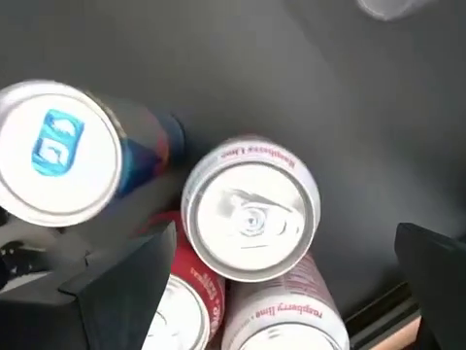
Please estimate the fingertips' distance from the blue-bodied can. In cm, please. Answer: 9.1 cm
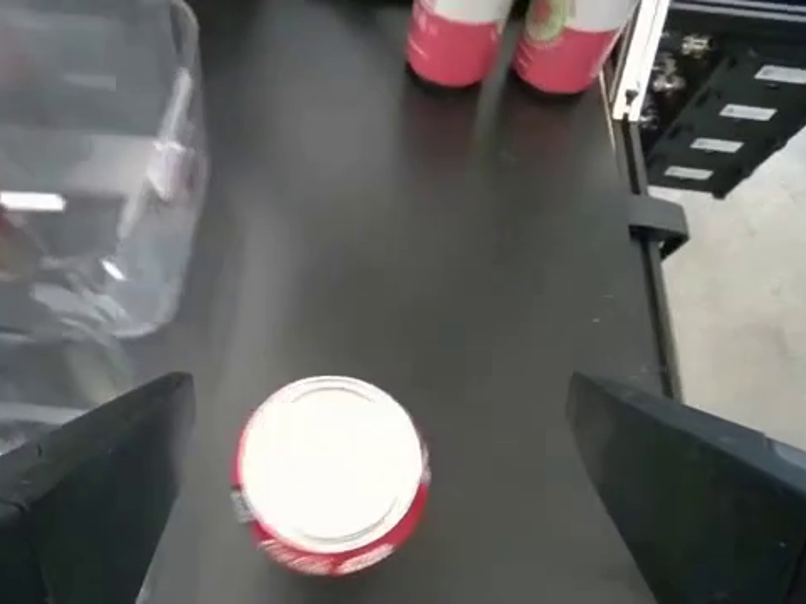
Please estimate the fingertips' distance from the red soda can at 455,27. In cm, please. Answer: 33.6 cm
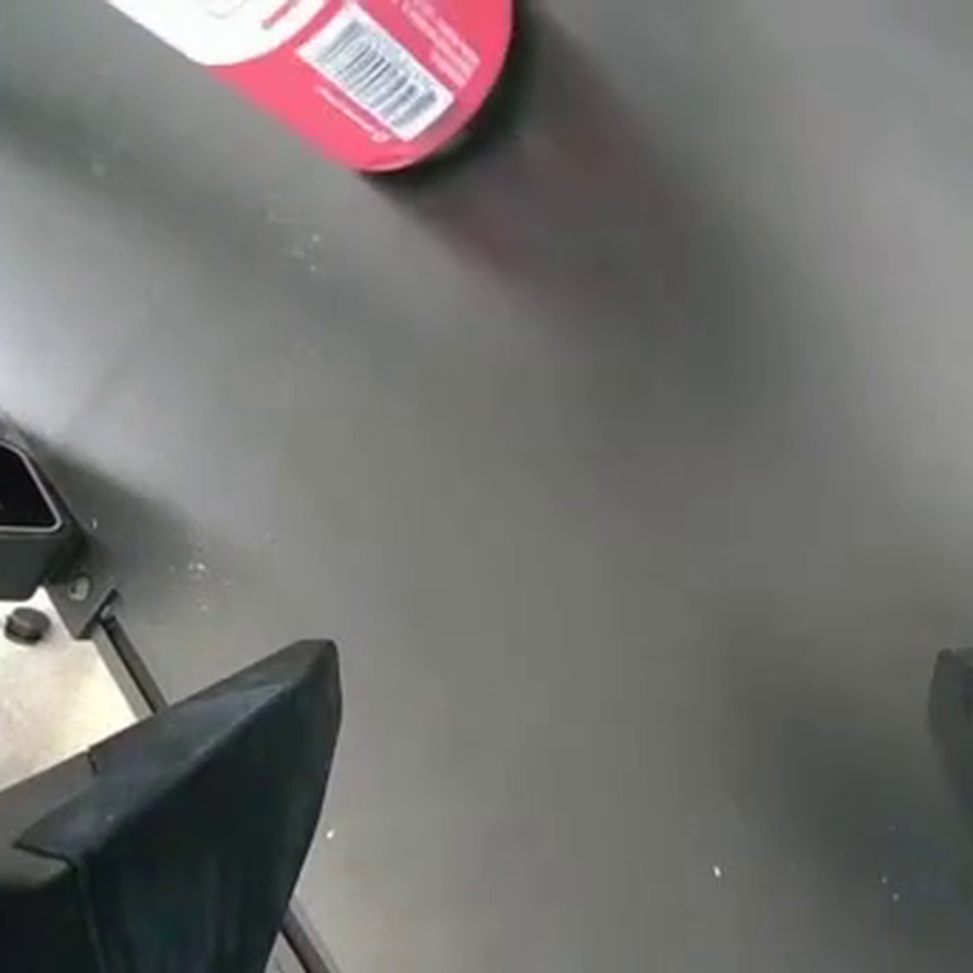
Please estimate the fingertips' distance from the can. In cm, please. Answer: 15.7 cm
